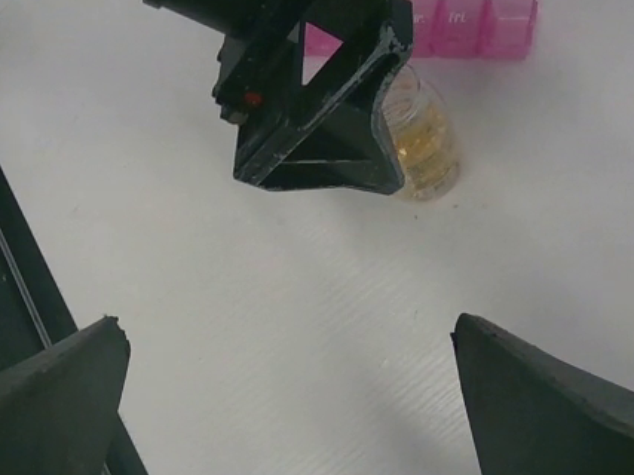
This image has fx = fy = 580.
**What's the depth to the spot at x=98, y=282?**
426 millimeters

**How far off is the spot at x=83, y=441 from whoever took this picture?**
116 millimeters

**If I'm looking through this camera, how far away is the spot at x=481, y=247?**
336 millimeters

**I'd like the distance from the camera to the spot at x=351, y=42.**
194 millimeters

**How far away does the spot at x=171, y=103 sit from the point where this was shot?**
455 millimeters

